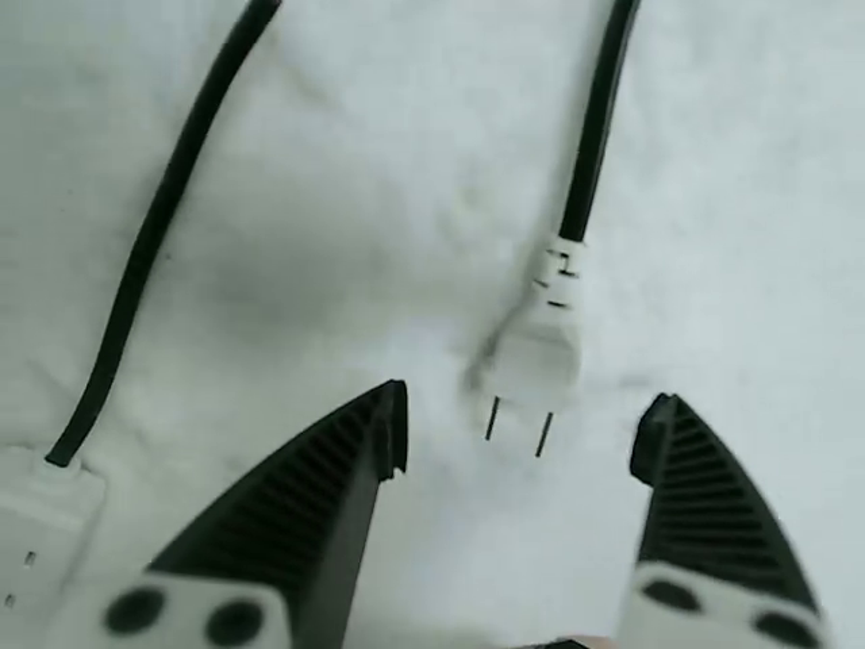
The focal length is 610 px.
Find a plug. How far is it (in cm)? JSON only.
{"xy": [533, 371], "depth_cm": 14.1}
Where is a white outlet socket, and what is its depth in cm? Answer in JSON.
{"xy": [49, 503], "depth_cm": 17.0}
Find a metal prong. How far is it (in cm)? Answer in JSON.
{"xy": [548, 422], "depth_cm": 14.9}
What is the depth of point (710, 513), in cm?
9.1
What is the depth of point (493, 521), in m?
0.167
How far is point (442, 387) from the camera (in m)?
0.144
